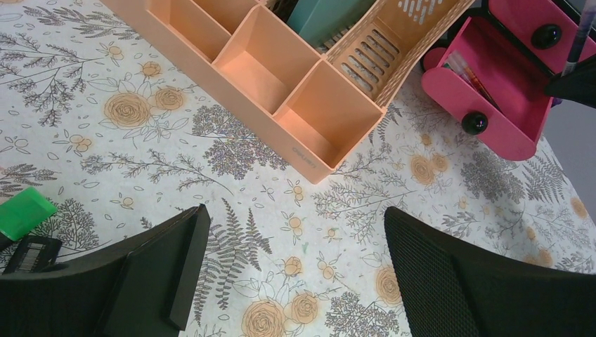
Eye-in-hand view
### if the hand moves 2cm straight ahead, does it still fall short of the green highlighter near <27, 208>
Yes.

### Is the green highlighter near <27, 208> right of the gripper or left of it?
From what I can see, left.

